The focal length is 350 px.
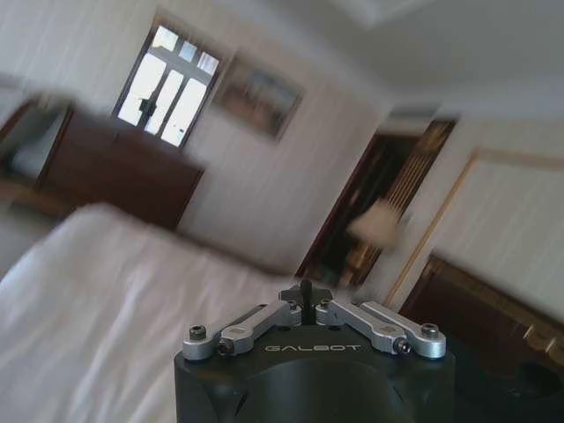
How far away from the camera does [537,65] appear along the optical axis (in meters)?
2.158

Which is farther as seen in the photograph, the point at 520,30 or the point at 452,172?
the point at 452,172

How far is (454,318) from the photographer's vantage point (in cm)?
211.1

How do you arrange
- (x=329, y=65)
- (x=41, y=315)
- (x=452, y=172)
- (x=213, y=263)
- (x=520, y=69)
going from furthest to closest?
(x=329, y=65) > (x=452, y=172) > (x=520, y=69) > (x=213, y=263) > (x=41, y=315)

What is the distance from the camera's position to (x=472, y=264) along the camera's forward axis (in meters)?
2.200

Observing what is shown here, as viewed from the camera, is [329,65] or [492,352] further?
[329,65]

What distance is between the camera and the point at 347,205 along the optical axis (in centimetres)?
391.3

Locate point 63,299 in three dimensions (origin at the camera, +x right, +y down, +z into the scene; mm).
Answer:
(-564, 213, 884)

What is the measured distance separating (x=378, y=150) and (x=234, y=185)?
160.7cm

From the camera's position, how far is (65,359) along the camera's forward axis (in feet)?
2.364

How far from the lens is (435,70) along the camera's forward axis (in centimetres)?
283.9

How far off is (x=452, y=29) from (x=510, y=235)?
1365 mm

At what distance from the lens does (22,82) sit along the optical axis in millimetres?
2919

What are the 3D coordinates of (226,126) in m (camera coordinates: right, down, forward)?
(-0.582, -0.906, 3.502)

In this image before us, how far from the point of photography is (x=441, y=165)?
282.7 cm

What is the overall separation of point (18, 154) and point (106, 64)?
3.519ft

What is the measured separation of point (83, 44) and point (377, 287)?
3.246 meters

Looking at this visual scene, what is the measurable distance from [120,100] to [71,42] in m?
0.576

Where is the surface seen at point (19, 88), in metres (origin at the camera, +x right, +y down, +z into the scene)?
(-2.208, -1.070, 2.880)

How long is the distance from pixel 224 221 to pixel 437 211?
84.34 inches

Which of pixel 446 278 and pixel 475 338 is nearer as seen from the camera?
pixel 475 338

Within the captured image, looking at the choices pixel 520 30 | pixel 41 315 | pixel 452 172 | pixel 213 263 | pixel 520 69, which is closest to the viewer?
pixel 41 315

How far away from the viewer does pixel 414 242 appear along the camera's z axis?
2709mm
